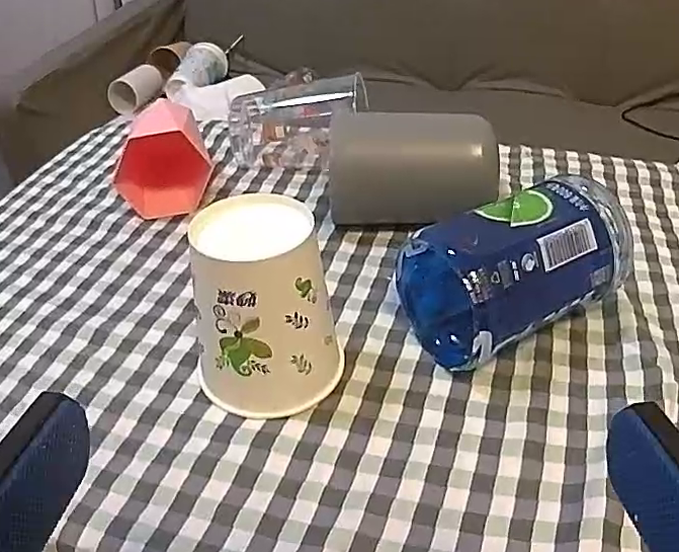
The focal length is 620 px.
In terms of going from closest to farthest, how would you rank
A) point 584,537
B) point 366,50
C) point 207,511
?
point 584,537 → point 207,511 → point 366,50

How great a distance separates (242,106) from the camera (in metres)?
0.44

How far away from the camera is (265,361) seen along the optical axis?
26.1 centimetres

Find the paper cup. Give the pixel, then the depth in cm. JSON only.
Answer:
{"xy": [266, 316], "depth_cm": 24.9}

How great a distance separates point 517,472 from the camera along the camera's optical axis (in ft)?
0.80

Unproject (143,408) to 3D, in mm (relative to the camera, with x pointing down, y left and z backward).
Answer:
(63, 92, -279)

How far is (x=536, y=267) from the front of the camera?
0.27m

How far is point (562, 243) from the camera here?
0.28 m

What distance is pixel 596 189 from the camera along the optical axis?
0.981 ft

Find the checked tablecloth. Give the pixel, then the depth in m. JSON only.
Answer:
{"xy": [403, 503], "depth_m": 0.236}

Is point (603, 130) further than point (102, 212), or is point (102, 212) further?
point (603, 130)

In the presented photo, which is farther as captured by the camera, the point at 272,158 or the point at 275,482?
the point at 272,158

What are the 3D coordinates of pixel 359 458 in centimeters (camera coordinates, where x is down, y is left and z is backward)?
(7.7, -0.8, -25.5)

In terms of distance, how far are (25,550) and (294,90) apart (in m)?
0.39

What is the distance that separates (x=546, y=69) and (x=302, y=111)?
0.83 meters

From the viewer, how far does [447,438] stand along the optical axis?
0.26 m

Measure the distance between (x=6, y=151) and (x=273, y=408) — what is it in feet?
2.94

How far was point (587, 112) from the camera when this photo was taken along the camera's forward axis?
1031mm

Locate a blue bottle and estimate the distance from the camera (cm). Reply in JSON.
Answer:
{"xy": [509, 270], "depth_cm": 26.3}

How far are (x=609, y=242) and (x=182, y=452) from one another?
221mm
